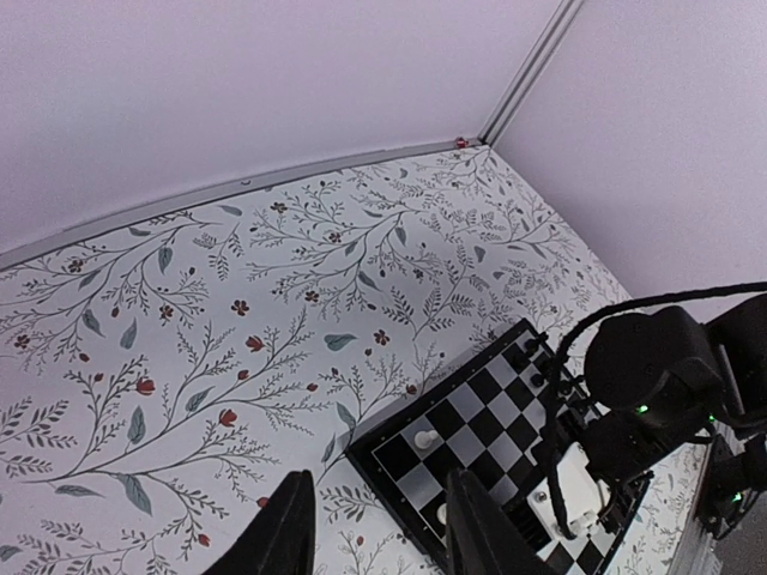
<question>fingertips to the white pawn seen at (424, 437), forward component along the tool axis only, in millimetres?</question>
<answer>It's 184 millimetres.</answer>
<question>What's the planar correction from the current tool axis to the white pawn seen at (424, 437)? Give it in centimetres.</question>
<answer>You'd move 3.8 centimetres to the right and 18.0 centimetres down.</answer>
